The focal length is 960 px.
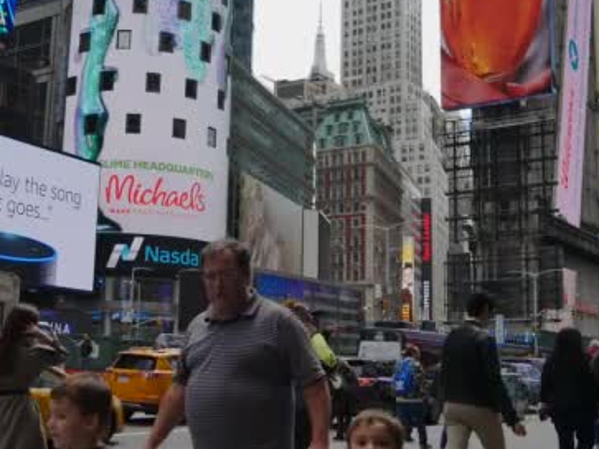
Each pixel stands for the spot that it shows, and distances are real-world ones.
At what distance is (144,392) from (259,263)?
56944 millimetres

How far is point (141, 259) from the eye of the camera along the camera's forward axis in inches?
2482

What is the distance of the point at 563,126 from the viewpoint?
79.0m

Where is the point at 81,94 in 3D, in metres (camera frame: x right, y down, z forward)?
(-14.81, -8.81, 65.22)

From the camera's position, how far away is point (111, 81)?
65071 mm

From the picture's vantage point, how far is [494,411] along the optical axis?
309 inches

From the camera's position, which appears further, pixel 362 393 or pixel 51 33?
pixel 51 33

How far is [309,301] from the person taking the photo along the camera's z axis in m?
49.2

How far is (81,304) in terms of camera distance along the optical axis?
210 ft

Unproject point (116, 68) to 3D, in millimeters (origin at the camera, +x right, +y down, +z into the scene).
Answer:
(-12416, -10571, 64990)

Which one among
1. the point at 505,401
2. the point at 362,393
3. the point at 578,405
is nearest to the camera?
the point at 505,401

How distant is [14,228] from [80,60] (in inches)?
1158

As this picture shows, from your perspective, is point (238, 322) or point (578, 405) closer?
point (238, 322)

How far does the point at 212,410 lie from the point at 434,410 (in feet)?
61.5

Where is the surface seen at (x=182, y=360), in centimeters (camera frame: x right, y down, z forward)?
(-59, 68, 483)

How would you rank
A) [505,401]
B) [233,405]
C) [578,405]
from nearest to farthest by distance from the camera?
[233,405] → [505,401] → [578,405]

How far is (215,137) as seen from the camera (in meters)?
67.5

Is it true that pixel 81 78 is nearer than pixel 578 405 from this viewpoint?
No

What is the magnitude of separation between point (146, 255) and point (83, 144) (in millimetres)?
8758

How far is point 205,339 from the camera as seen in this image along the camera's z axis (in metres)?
4.67

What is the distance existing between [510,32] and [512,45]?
1100 mm

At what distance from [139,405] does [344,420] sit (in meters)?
4.40

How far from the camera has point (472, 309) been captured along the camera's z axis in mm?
8009
